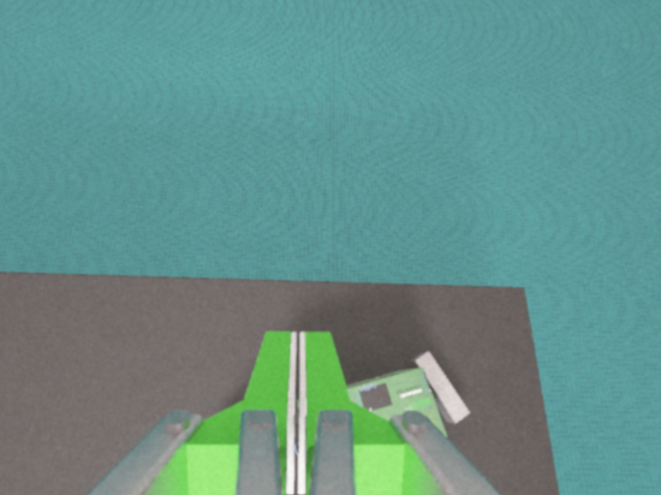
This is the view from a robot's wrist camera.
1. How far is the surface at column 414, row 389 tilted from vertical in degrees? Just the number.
90
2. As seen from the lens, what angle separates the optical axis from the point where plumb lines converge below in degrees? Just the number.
19
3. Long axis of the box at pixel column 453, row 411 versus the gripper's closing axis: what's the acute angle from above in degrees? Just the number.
59
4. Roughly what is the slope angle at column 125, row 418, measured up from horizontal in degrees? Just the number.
0
